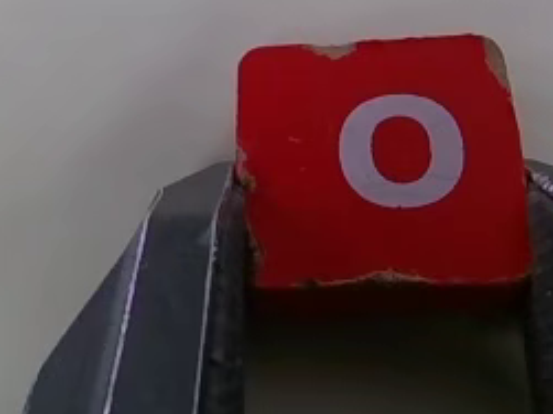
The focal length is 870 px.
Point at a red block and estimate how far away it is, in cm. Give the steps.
Position in the image: (386, 159)
Opposite edges: (243, 174), (520, 157)
Span in pixels = √((520 - 243)² + (174 - 157)²) = 278 px
Physical span ≈ 3.0 cm
Distance from the camera = focal length × physical span / span in pixels = 870 × 3.0 / 278 = 9.4 cm
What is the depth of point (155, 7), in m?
0.125
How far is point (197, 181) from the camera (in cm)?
9.6
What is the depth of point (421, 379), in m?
0.094
